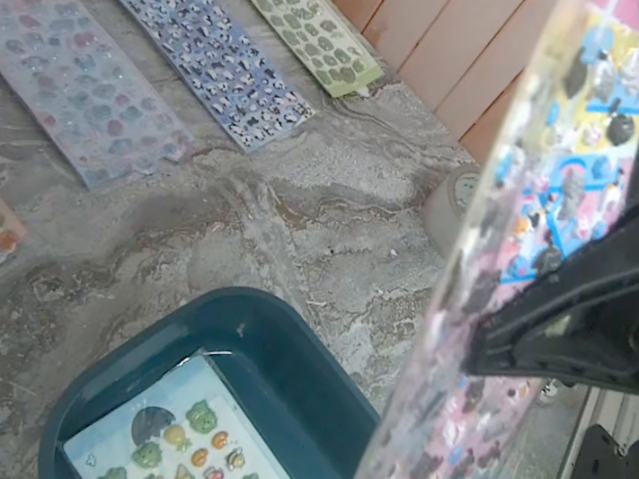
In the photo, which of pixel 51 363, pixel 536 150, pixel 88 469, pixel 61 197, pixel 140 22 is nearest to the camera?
pixel 536 150

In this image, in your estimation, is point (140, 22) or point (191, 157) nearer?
point (191, 157)

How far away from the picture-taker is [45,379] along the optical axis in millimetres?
417

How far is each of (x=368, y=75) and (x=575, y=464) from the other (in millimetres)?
430

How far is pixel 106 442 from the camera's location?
40.5 cm

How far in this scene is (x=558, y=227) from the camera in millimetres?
148

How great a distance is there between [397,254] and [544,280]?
422 mm

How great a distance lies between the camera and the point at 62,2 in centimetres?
54.5

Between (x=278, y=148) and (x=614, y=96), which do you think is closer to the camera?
(x=614, y=96)

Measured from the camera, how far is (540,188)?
0.136m

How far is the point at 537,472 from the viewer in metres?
0.526

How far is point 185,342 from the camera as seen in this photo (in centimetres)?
42.7

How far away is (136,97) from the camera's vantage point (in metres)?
0.532

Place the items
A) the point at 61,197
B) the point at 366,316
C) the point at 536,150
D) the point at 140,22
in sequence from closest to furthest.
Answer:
the point at 536,150 < the point at 61,197 < the point at 366,316 < the point at 140,22

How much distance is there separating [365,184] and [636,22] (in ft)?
1.549

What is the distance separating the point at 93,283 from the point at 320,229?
0.179m

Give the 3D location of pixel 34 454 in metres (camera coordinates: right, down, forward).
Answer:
(-0.150, 0.109, 0.397)

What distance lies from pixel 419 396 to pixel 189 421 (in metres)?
0.310

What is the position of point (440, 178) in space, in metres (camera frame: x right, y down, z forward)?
(0.135, -0.063, 0.649)

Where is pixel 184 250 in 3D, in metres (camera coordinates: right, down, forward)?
(-0.093, 0.005, 0.491)

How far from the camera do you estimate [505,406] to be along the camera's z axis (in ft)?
0.613

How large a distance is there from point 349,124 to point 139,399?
12.48 inches

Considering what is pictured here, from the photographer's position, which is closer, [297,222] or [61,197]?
[61,197]
